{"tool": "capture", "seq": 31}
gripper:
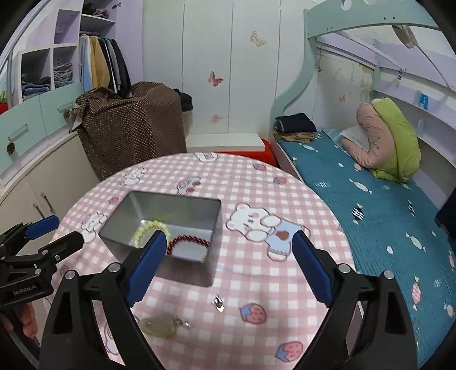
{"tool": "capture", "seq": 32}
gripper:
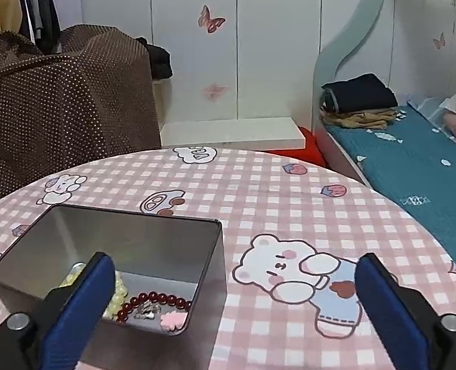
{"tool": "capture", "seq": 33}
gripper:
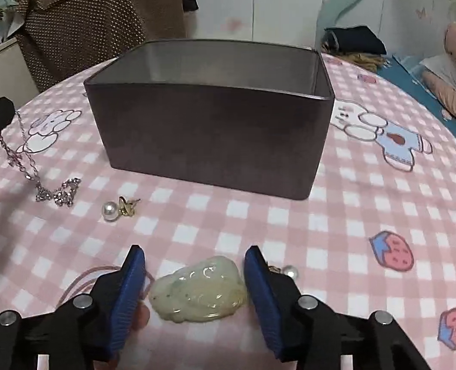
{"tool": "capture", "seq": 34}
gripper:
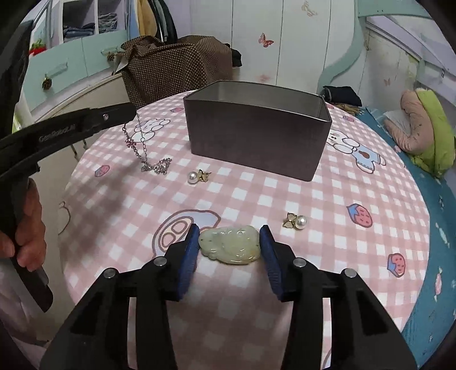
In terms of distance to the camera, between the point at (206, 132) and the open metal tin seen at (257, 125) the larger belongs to the point at (206, 132).
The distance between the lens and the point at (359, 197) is 6.0 inches.
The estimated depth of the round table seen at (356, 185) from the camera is 6.4 inches.
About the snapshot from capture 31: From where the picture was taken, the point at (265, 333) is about 5.5 inches away.
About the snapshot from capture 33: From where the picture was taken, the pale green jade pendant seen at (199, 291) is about 4.3 inches away.
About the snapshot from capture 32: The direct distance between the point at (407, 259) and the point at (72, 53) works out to 35.6 inches.
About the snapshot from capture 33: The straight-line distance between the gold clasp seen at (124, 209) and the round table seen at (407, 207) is 7.5 inches.
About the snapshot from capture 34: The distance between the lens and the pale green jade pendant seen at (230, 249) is 4.5 inches.
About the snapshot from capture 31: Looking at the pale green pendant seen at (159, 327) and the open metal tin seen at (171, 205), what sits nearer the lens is the pale green pendant.
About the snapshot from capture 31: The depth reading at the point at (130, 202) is 9.5 inches.
